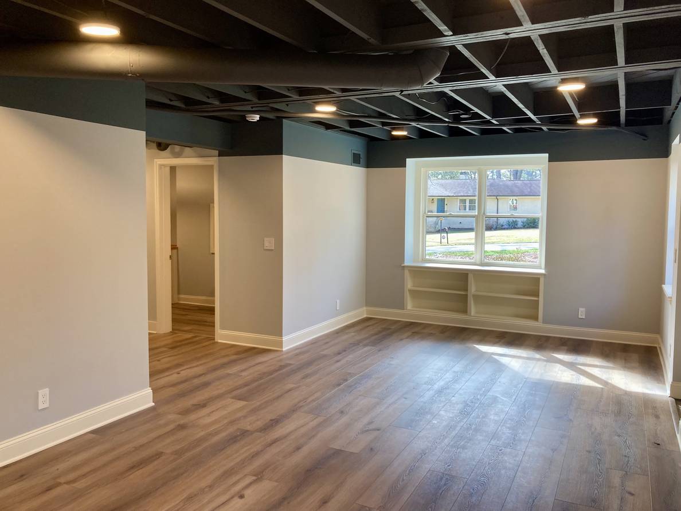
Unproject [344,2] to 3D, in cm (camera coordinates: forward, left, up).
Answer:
(276, -2, 129)

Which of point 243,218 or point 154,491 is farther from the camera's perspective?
point 243,218

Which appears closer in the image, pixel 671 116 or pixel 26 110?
pixel 26 110

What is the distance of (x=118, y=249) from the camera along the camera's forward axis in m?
3.91

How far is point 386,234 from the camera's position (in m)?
7.71

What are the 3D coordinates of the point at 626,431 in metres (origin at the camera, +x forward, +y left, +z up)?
(3.88, -2.05, -1.26)

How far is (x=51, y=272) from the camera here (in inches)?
136

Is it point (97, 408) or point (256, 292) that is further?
point (256, 292)

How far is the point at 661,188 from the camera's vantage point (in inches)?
242

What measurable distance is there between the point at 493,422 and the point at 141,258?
2909 mm

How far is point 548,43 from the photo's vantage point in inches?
135

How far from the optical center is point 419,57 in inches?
126

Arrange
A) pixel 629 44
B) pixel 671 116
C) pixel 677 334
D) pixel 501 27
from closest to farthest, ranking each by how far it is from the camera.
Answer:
pixel 501 27
pixel 629 44
pixel 677 334
pixel 671 116

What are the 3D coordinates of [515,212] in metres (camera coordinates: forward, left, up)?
(7.26, -2.34, 0.58)

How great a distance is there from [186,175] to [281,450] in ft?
21.2

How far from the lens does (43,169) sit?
3.38 m

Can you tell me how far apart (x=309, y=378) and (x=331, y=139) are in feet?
10.2

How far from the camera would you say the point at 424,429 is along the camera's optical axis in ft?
12.8

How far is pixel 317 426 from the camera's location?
3934 mm

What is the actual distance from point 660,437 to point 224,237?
456cm

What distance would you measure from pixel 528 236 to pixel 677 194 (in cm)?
280

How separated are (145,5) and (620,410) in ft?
14.3

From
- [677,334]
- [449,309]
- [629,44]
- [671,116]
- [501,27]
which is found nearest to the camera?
[501,27]
